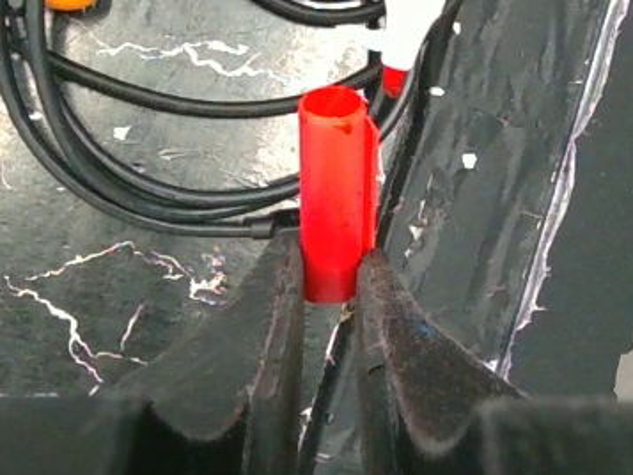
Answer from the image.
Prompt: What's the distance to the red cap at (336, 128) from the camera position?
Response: 0.122 m.

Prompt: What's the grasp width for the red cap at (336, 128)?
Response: 0.013 m.

